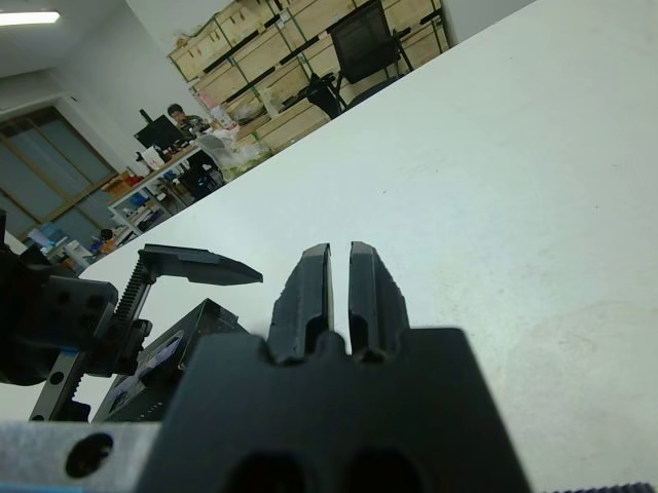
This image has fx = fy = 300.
The spot at pixel x=392, y=54 sits 2.16 m from the camera.
The person @ x=178, y=115 sits deeper in the scene than the spot at pixel x=203, y=225, by 2.78 m.
Behind the spot at pixel x=288, y=86, at a greater camera distance, sits the spot at pixel x=77, y=25, by 0.62 m.
The camera is separated from the spot at pixel x=523, y=278 by 0.15 m.
Depth comparison of the spot at pixel x=284, y=152 and the spot at pixel x=218, y=112: the farther is the spot at pixel x=218, y=112.
Measured in 3D, the distance from the person @ x=178, y=115 to the spot at pixel x=77, y=25 is 1.66 m.
